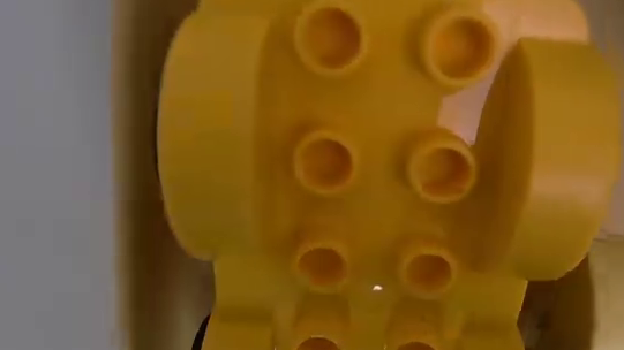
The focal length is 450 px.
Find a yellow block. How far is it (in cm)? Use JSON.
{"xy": [380, 238], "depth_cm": 6.9}
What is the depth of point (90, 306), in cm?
10.7
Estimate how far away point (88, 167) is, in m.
0.09
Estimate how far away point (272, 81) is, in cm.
6.0
